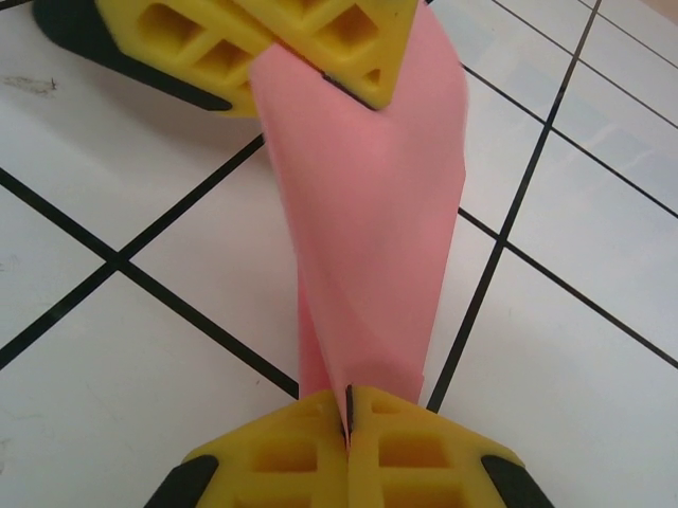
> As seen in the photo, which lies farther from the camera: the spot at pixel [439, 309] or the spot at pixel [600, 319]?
the spot at pixel [600, 319]
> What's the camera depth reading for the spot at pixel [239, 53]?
roughly 3.3 inches
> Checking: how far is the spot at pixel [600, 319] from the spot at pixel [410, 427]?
roughly 5.4 inches
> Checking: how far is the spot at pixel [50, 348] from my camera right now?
roughly 4.0 inches
